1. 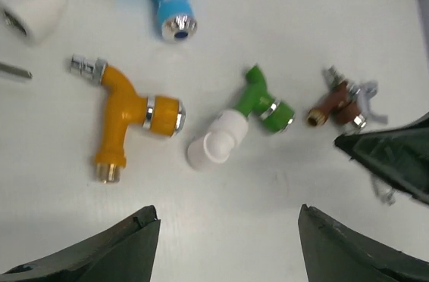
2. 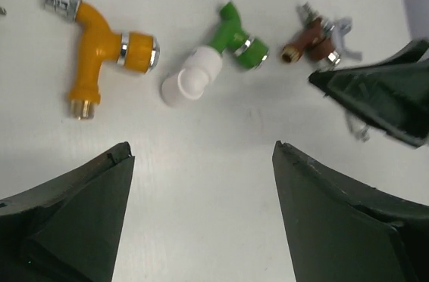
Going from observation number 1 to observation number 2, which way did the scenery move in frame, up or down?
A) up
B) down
A)
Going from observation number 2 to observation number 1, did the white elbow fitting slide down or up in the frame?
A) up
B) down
B)
